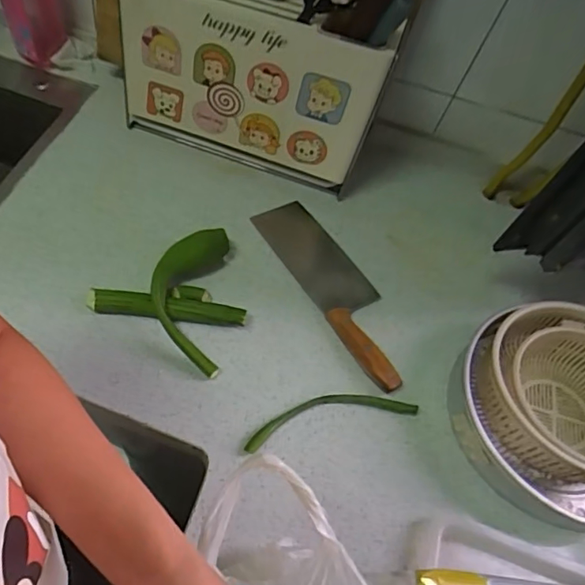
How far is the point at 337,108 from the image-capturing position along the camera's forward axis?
0.69 m

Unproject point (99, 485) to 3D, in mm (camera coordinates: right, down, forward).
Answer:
(-125, 124, 304)

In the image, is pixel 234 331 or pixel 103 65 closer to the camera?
pixel 234 331

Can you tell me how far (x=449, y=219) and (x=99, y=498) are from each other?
0.67 meters

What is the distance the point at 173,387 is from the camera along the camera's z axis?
59.1cm

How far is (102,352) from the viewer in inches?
23.42

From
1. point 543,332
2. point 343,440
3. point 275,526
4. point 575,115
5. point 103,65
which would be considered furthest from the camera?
point 103,65

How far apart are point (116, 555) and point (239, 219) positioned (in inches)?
21.33

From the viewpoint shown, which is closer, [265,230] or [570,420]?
[570,420]

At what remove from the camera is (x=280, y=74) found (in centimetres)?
66.6

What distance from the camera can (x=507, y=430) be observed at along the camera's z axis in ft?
2.14

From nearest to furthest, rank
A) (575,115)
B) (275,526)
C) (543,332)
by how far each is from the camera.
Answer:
(275,526)
(543,332)
(575,115)

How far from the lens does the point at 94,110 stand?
2.729ft

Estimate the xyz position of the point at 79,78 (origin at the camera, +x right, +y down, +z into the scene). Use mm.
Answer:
(-381, -376, 862)

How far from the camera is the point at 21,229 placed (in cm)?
67.1

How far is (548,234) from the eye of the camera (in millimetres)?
611

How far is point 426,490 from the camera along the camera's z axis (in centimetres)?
59.6

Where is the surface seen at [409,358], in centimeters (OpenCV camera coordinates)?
(13.9, 8.7, 68.6)

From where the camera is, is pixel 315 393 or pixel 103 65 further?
pixel 103 65

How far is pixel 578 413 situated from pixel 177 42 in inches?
26.97

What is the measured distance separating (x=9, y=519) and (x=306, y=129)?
60.5cm

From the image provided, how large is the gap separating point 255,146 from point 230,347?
0.31 m

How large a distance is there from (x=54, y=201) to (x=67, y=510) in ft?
1.74
